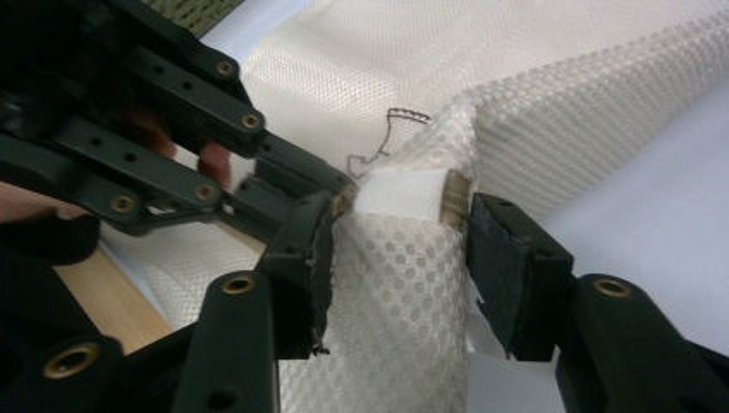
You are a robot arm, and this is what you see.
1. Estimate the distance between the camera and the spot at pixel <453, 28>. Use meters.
0.314 m
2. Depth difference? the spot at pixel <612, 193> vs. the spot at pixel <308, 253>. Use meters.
0.144 m
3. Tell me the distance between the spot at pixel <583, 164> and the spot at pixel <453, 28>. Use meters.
0.187 m
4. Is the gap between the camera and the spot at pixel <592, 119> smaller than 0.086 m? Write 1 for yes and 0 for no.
0
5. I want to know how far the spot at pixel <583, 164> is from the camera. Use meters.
0.183 m
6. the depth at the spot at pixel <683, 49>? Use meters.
0.165 m
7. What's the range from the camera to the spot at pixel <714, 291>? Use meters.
0.181 m
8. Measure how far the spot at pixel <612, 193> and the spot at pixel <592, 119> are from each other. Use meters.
0.074 m
